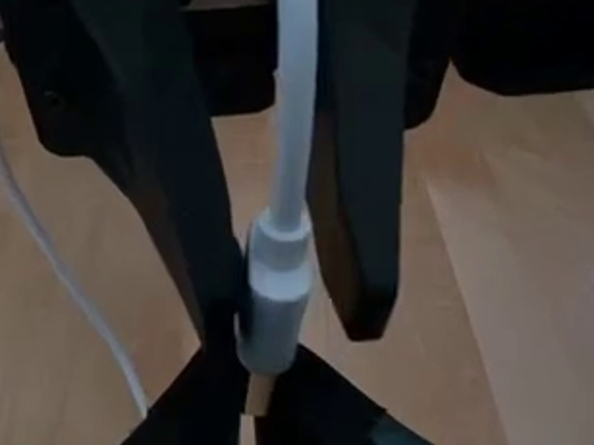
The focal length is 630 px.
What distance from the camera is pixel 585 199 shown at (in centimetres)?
37.9

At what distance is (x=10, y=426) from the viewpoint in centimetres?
21.4

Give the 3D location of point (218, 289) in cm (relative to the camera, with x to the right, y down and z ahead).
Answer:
(-1.1, 0.9, 8.5)

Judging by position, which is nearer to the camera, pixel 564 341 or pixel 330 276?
pixel 330 276

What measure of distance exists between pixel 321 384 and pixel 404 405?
184 millimetres

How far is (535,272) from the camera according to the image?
327 millimetres

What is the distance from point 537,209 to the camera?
0.364 meters

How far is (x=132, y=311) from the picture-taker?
0.861 ft

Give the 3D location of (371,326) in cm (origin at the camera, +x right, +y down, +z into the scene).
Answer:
(1.0, 1.4, 8.7)

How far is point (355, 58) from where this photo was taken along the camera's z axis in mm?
85

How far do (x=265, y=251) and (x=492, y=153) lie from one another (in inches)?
13.32

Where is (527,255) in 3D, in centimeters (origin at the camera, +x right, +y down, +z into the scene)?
(11.2, 1.7, 33.6)

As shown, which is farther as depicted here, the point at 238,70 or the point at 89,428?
the point at 89,428

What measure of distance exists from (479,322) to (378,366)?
0.056 meters

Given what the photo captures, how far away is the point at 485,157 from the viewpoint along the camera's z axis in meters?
0.393

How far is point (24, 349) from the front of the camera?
23.7 cm

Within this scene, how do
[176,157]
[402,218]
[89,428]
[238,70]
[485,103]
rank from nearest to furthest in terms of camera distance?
[176,157] < [238,70] < [89,428] < [402,218] < [485,103]

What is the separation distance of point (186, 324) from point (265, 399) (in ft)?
0.595

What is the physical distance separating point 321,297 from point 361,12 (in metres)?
0.211

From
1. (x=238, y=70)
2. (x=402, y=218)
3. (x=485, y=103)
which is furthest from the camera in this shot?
(x=485, y=103)

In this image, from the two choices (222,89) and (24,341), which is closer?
(222,89)

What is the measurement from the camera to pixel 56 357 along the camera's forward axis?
23.8 centimetres

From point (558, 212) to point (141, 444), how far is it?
1.116 feet
